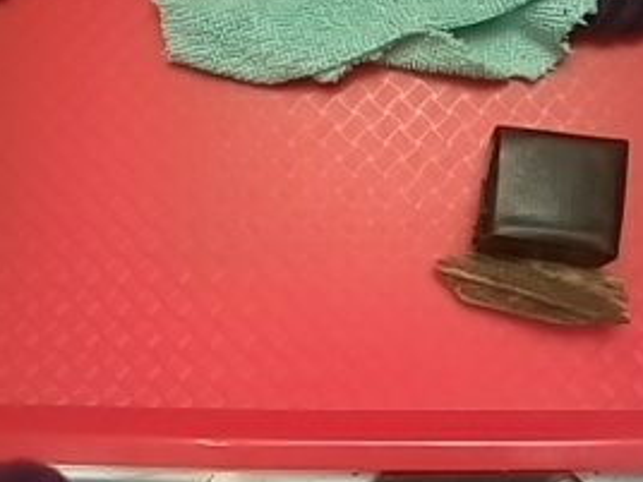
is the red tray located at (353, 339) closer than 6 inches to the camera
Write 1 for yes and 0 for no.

0

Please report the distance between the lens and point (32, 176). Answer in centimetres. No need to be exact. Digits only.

32

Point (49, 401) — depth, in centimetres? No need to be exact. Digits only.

31

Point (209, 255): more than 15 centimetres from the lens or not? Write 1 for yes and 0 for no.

1

